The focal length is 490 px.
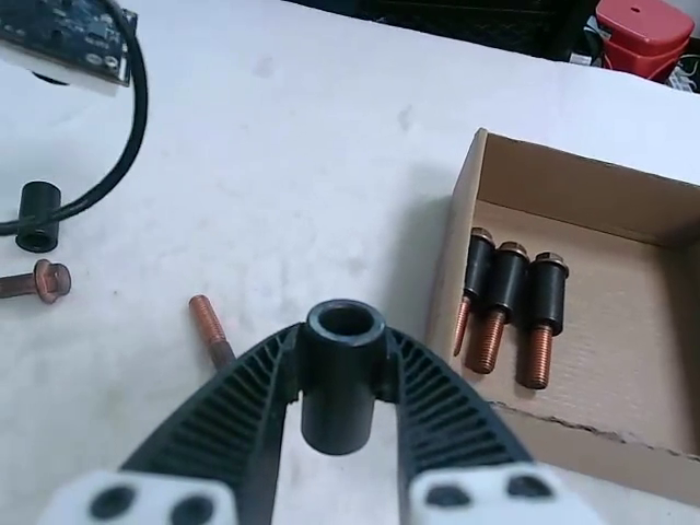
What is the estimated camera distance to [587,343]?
25.0 centimetres

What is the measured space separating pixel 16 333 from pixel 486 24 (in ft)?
1.989

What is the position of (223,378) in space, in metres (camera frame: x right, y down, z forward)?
(-0.029, 0.025, 0.106)

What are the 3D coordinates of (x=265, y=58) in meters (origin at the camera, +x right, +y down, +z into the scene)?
(-0.072, -0.154, 0.373)

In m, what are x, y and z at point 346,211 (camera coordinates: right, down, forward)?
(-0.008, -0.030, 0.288)

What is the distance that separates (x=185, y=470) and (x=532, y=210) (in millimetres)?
262

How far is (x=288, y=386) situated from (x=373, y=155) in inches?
8.95

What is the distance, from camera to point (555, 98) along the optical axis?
383mm

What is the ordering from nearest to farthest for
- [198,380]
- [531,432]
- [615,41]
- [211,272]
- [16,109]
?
[531,432], [198,380], [211,272], [16,109], [615,41]

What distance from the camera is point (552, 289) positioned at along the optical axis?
0.810 feet

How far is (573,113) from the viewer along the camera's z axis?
1.227ft

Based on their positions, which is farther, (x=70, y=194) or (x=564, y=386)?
(x=70, y=194)

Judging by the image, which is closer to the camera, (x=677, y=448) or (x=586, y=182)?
(x=677, y=448)

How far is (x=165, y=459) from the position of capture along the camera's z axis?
83mm

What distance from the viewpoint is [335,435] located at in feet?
0.424

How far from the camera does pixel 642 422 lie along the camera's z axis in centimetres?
22.8

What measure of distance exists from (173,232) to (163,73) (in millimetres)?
148

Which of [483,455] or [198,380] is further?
[198,380]

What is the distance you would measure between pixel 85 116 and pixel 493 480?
0.330 meters

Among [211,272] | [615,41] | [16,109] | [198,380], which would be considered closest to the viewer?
[198,380]

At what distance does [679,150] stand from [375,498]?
0.331 meters

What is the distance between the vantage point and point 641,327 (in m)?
0.260

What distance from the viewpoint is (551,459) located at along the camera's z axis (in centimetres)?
20.7
